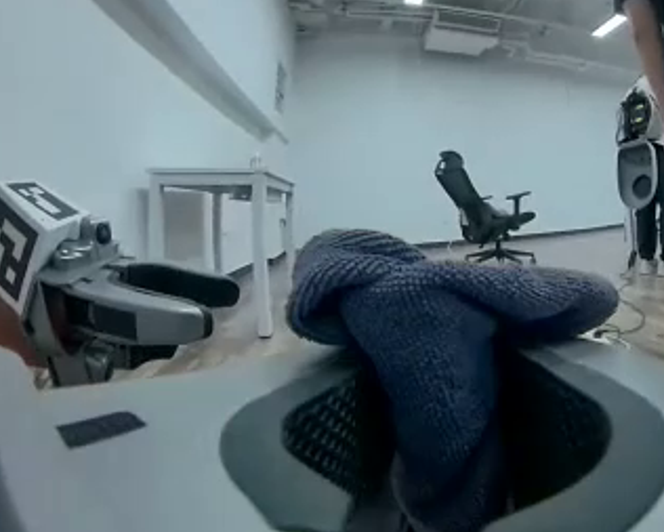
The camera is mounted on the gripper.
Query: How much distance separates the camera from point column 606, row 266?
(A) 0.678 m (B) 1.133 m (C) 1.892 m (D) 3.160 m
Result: (C)
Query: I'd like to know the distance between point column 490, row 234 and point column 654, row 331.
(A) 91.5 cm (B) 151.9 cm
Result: (B)
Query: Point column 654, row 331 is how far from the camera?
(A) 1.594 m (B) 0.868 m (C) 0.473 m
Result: (B)
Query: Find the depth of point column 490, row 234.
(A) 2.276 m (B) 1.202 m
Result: (A)
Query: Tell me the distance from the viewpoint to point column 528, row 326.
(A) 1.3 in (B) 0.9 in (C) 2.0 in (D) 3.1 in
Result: (D)
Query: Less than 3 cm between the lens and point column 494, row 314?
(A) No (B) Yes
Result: (A)
